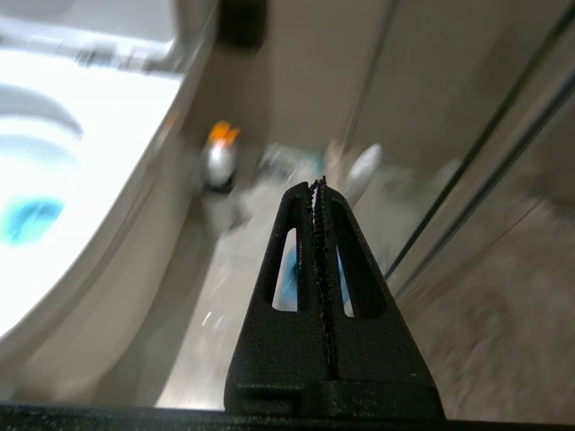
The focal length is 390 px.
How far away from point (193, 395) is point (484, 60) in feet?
2.718

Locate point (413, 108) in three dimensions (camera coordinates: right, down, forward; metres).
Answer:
(0.275, -0.235, 0.868)

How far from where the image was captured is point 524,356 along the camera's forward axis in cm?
78.1

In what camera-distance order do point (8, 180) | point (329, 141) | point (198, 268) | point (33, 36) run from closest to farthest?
point (33, 36), point (8, 180), point (198, 268), point (329, 141)

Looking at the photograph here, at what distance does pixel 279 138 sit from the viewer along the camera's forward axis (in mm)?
1025

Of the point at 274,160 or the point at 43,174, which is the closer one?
the point at 43,174

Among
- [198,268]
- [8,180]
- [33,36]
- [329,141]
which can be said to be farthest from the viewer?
[329,141]

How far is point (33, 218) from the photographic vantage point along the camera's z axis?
23.23 inches

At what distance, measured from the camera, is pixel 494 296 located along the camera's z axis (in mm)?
855

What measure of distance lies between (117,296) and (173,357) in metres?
0.161

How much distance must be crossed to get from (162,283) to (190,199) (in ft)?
0.697

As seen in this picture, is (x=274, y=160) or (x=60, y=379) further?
(x=274, y=160)

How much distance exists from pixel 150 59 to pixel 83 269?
0.937 feet

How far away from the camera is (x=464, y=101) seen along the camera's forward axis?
2.779 ft

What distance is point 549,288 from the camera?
89.1cm

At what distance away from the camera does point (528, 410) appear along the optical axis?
0.717m

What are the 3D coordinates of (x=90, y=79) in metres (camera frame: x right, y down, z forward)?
(-0.257, -0.178, 0.498)

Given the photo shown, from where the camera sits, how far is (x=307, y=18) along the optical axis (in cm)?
76.2

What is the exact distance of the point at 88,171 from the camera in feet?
1.382

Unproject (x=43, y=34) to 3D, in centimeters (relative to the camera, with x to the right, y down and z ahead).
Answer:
(-31.4, -23.2, 48.8)

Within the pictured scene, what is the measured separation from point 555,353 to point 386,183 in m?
0.494

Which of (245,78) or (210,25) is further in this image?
(245,78)

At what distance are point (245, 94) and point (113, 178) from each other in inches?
22.55
